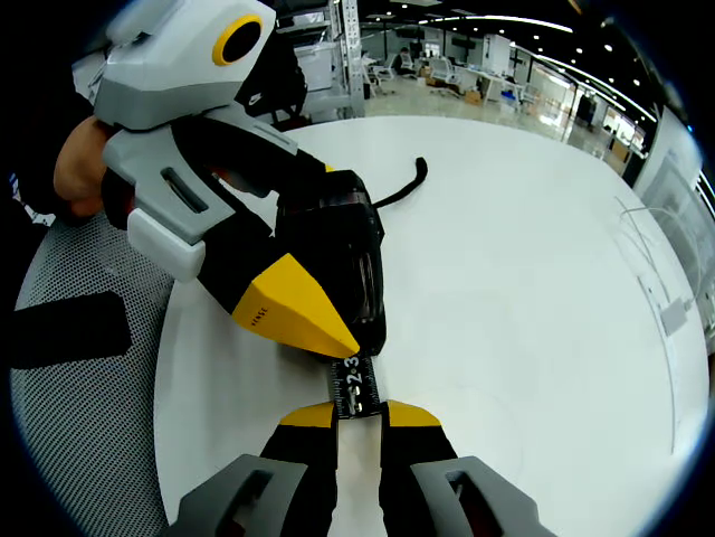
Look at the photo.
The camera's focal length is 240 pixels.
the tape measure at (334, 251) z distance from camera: 0.089 meters
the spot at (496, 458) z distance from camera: 0.100 meters
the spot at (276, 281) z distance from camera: 0.073 meters
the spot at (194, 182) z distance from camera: 0.066 meters
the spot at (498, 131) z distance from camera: 0.345 meters
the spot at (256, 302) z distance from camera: 0.072 meters
